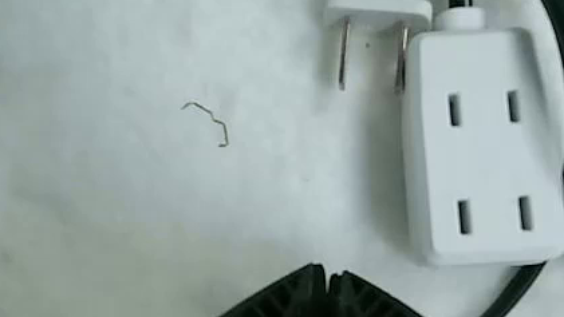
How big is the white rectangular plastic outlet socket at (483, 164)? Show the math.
Physical size ≈ 4.9 cm
Edge pixels: (473, 31), (491, 262)
Apparent size = √((491 − 473)² + (262 − 31)²) = 232 px
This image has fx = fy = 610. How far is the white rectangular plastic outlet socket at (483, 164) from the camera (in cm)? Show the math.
Distance = focal length × physical size / apparent size = 610 × 4.9 / 232 = 12.9 cm
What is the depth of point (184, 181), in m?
0.143
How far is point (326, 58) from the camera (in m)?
0.147
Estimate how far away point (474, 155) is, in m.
0.126
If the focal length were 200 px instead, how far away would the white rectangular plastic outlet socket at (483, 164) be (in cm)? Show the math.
Distance = focal length × physical size / apparent size = 200 × 4.9 / 232 = 4.2 cm
